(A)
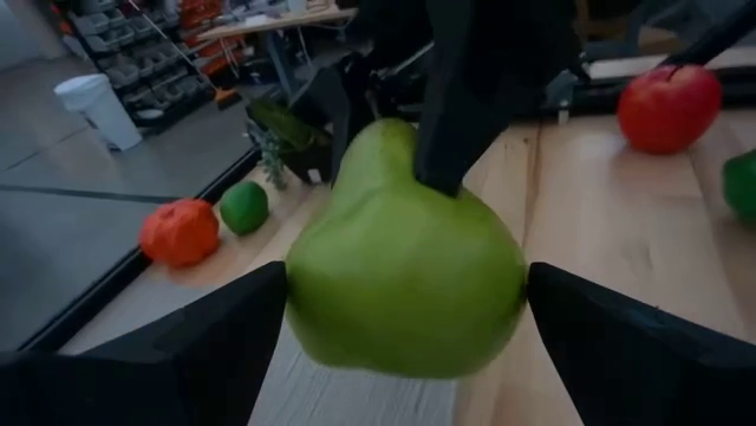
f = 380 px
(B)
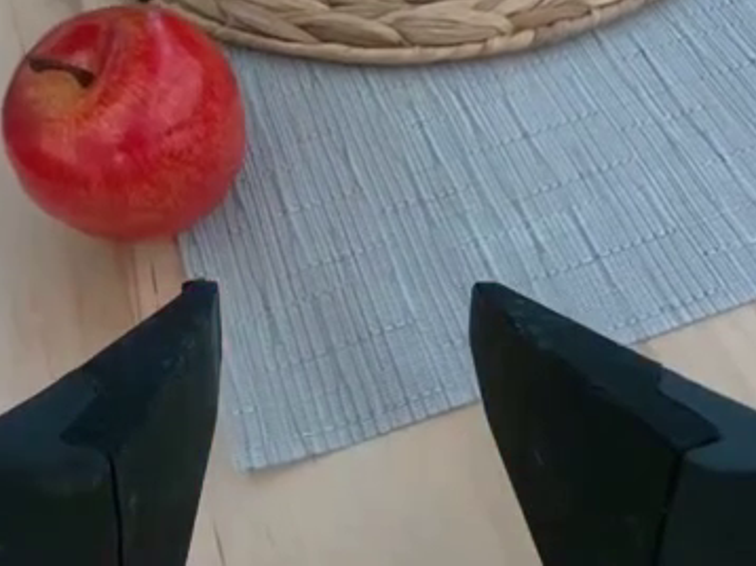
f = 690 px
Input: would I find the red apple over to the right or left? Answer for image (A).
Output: right
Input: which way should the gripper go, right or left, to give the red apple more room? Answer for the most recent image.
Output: right
